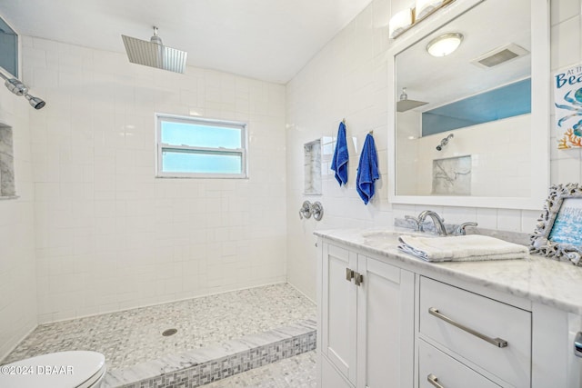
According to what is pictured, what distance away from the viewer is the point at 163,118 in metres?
2.63

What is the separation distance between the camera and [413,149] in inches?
59.3

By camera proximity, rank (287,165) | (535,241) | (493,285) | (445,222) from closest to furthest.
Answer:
(493,285) < (535,241) < (445,222) < (287,165)

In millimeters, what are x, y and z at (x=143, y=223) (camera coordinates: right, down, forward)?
(-1524, 310, 2504)

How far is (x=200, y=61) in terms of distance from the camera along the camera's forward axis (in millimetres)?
2562

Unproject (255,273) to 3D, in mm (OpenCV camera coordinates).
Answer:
(-434, 992, 3010)

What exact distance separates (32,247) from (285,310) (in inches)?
91.5

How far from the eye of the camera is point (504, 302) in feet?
2.06

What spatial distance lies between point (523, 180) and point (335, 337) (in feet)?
3.74

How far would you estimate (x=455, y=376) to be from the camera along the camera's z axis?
73 centimetres

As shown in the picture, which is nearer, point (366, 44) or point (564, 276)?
point (564, 276)

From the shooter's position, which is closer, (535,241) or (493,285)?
(493,285)

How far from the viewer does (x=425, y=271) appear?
2.71 ft

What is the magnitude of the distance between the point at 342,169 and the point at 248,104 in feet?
5.20

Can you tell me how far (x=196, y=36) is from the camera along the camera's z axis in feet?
7.12

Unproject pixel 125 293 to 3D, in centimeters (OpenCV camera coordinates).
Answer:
(-167, 101, 244)

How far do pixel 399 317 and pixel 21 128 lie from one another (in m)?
3.05

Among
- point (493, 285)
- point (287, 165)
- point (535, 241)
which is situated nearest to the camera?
point (493, 285)

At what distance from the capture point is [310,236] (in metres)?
2.63

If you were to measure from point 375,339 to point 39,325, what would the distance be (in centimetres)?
286

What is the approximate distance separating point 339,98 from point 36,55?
269cm

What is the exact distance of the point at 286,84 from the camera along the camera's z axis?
10.2ft

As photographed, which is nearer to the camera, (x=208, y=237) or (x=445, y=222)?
(x=445, y=222)
